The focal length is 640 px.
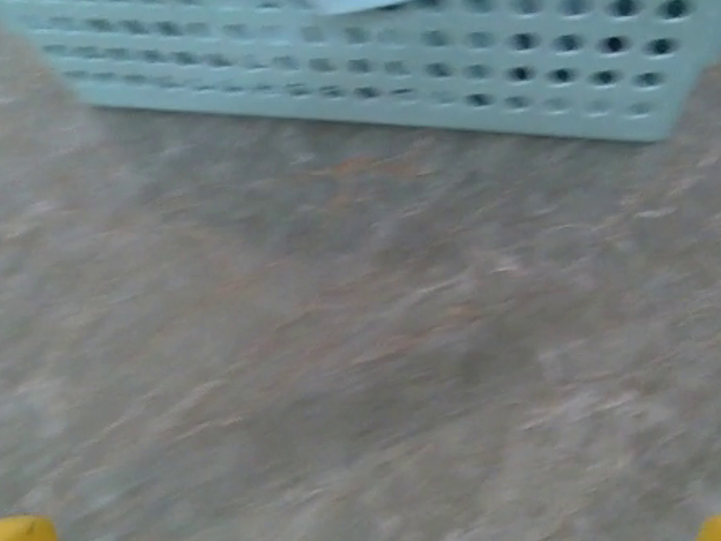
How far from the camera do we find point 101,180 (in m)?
0.293

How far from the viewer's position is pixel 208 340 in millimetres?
245

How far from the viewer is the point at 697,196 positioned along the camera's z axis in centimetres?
24.2

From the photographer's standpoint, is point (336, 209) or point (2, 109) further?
point (2, 109)

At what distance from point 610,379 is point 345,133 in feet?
0.495

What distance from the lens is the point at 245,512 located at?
0.695ft

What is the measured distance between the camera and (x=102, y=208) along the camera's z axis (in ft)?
0.935

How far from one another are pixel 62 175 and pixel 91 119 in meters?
0.034

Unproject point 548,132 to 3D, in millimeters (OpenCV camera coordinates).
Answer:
(77, -56, 260)

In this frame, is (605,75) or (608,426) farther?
(605,75)

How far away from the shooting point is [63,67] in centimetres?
28.6

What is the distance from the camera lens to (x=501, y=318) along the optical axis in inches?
9.09

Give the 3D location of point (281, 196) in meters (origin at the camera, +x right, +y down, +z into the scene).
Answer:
(-0.034, -0.031, 0.273)

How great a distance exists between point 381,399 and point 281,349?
44 millimetres

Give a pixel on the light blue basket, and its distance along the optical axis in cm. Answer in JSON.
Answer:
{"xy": [370, 65], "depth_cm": 24.6}

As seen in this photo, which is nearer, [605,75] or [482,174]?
[605,75]

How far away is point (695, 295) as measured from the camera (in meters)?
0.223

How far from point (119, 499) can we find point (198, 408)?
41 millimetres
